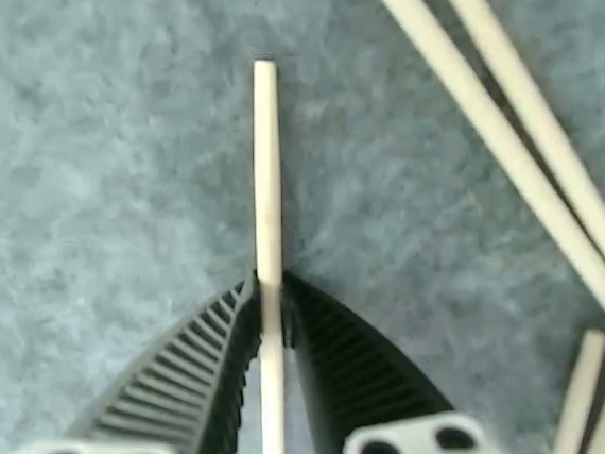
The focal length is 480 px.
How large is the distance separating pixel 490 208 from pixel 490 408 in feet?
0.179

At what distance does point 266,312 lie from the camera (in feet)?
0.387

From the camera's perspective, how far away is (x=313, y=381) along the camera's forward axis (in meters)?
0.092

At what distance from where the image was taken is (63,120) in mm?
112

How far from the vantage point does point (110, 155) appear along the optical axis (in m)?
0.113

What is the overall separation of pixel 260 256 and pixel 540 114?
70 mm

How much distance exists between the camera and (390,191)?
0.111m

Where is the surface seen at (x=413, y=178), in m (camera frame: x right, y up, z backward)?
(0.026, 0.011, -0.110)

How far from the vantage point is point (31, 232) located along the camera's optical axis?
0.120m

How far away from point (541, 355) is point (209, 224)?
3.52 inches

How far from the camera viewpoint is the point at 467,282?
116 millimetres

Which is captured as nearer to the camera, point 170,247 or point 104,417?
point 104,417

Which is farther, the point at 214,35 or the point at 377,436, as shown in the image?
the point at 214,35

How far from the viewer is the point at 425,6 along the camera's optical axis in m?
0.099

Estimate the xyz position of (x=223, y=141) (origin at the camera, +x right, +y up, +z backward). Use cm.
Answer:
(-1.8, 2.0, -11.1)

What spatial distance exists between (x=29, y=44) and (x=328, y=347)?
93 mm

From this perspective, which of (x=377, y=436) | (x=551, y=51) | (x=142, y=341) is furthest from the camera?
(x=142, y=341)

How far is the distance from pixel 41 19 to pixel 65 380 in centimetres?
9.0

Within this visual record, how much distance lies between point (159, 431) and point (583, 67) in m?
0.109

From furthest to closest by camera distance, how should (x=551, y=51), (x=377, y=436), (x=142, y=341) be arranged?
(x=142, y=341) > (x=551, y=51) > (x=377, y=436)

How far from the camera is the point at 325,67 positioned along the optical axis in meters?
0.105

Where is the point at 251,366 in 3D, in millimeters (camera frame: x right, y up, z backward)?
(-13, -35, -123)
